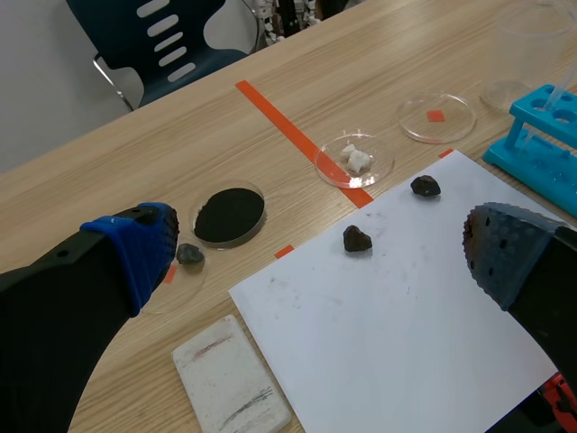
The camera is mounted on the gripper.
Estimate the distance between the camera and the spot at pixel [381, 355]. Tell me briefly.
Its depth is about 11.2 in.

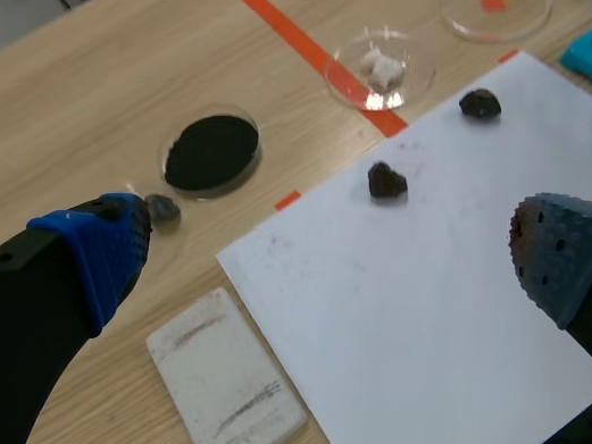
Estimate the distance between the camera and the spot at pixel [310, 8]. Tell me briefly.
Its depth is about 17.2 in.

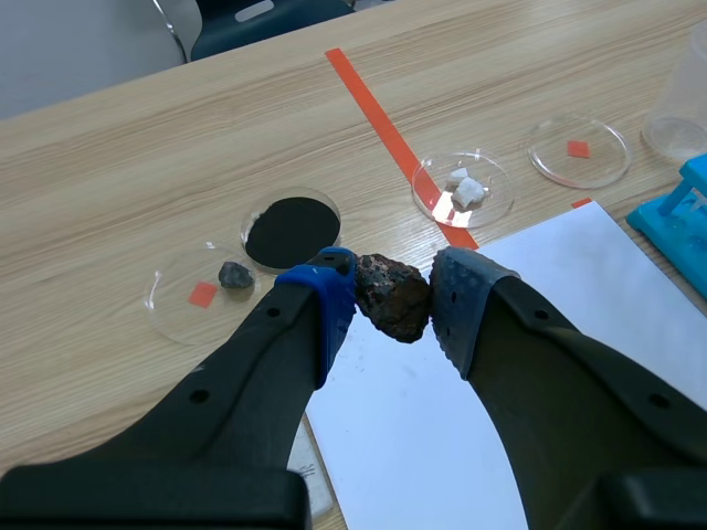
Estimate the distance between the camera and the spot at pixel [446, 220]. Tell me briefly.
Its depth is about 15.0 in.

